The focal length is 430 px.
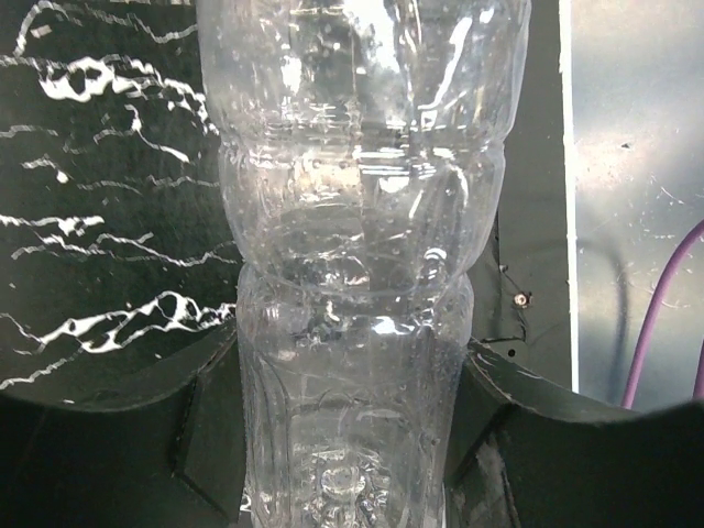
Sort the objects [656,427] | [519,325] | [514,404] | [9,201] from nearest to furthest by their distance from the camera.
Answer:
[656,427] < [514,404] < [9,201] < [519,325]

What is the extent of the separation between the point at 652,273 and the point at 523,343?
132mm

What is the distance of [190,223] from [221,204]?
25 mm

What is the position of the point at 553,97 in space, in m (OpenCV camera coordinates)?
(0.155, -0.132, 0.329)

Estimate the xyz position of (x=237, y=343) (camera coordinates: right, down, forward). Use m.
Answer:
(-0.028, 0.019, 0.105)

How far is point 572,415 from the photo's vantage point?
67 millimetres

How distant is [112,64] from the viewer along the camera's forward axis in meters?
0.276

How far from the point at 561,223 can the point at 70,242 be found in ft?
1.160

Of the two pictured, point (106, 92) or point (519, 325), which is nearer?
point (106, 92)

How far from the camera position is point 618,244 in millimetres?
347

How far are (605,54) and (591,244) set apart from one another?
151mm

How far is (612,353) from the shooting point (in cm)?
35.2

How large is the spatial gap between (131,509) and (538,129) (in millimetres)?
349

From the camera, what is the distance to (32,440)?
4.3 cm

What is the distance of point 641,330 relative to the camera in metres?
0.353

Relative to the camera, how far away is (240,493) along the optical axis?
111 millimetres

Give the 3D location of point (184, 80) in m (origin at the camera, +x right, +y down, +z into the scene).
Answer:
(-0.113, -0.125, 0.285)

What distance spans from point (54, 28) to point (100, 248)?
0.464 feet

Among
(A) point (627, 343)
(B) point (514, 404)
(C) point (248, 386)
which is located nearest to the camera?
(B) point (514, 404)

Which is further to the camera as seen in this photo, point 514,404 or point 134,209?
point 134,209

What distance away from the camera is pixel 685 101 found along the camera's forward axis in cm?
35.1

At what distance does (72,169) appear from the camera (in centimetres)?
27.5

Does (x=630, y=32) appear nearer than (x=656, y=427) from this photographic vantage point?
No
